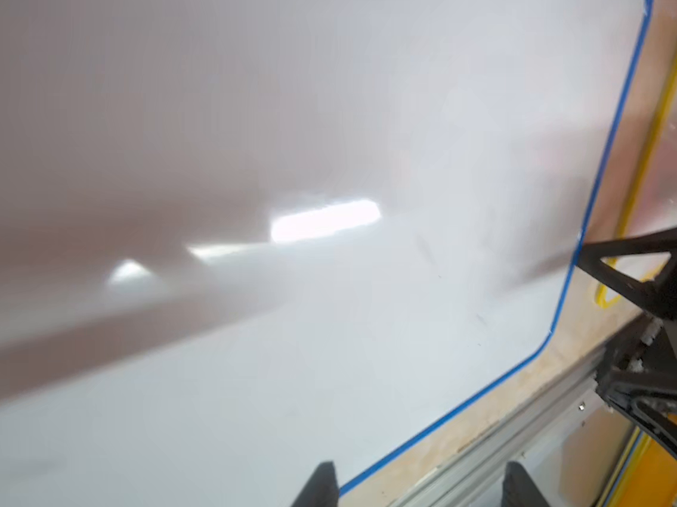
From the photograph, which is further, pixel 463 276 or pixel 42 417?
pixel 463 276

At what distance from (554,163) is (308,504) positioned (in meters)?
0.162

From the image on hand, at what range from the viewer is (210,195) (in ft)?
0.351

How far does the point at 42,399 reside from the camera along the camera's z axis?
111 millimetres

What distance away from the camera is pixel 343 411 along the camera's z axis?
17.2cm

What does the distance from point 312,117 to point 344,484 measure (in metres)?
0.164

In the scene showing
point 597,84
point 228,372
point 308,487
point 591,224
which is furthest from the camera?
point 591,224

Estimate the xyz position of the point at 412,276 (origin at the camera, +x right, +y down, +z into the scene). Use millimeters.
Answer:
(30, 8, 155)

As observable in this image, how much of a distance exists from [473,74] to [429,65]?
0.020 meters

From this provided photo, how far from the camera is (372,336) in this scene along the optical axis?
6.29 inches

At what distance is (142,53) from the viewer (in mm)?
88

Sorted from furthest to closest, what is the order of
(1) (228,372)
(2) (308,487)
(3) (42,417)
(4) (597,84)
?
(4) (597,84) > (1) (228,372) > (3) (42,417) > (2) (308,487)

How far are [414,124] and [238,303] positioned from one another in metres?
0.073

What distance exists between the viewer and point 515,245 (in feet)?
0.601

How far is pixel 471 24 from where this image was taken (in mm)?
118

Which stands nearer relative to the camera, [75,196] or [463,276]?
[75,196]

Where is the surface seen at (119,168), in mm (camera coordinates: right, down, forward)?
(-44, -17, 96)

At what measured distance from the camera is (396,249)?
14.5 cm

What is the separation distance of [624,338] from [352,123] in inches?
15.39

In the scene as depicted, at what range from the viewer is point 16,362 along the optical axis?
4.13 inches

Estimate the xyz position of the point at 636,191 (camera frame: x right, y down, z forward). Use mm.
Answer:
(197, -39, 230)

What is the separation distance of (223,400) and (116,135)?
3.15 inches

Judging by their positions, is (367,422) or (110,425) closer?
(110,425)
